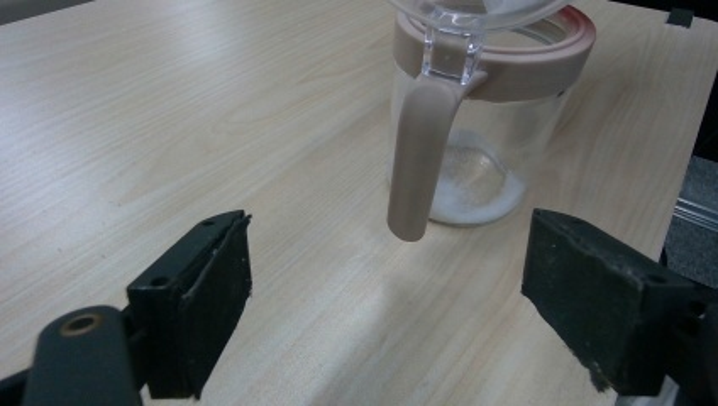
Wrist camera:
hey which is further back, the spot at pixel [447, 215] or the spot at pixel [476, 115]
The spot at pixel [447, 215].
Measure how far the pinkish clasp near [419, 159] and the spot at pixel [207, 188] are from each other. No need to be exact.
About 14 centimeters.
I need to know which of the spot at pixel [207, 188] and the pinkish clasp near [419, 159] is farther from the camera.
The spot at pixel [207, 188].
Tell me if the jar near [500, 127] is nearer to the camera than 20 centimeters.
Yes.
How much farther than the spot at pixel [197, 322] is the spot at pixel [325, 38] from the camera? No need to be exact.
About 28 centimeters.
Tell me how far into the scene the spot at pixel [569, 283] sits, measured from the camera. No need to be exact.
About 8 centimeters.
